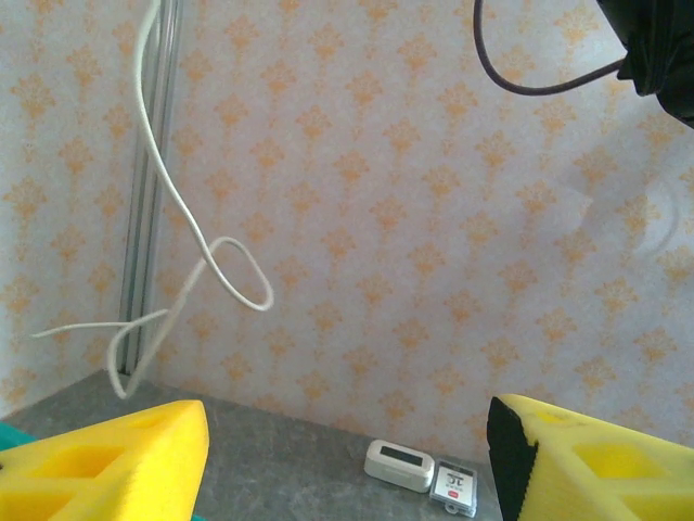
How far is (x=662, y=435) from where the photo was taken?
0.638m

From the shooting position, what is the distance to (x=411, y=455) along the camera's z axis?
0.581 metres

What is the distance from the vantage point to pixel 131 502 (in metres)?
0.064

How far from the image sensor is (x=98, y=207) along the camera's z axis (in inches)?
25.42

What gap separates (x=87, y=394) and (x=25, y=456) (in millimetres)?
677

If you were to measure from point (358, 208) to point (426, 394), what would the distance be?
1.052 feet

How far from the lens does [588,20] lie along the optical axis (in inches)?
23.41

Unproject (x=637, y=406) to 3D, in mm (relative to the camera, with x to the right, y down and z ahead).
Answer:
(448, 220, 641)

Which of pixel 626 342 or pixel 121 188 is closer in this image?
pixel 626 342

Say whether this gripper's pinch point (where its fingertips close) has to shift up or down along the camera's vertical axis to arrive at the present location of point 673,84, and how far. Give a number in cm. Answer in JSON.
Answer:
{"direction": "up", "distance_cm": 13.9}

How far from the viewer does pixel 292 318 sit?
2.370 feet

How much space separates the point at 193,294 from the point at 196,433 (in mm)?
699

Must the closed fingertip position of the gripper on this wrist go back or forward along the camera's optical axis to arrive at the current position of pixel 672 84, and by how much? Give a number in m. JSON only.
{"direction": "forward", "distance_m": 0.155}

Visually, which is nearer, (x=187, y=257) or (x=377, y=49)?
(x=377, y=49)

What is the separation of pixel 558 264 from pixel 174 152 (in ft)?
2.126

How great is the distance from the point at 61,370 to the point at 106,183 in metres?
0.290

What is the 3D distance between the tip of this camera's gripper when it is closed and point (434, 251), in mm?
597

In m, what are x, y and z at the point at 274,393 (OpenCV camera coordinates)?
(-0.117, 0.230, 0.742)

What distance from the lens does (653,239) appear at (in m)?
0.616

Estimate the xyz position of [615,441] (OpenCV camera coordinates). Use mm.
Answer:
(45, 29, 69)

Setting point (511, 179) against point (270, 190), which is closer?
point (511, 179)

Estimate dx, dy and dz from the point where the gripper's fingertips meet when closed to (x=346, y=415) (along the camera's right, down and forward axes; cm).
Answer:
(0.7, 22.6, 62.9)

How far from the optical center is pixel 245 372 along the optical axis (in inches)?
29.46

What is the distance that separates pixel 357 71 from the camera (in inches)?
25.99

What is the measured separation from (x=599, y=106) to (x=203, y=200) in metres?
0.629
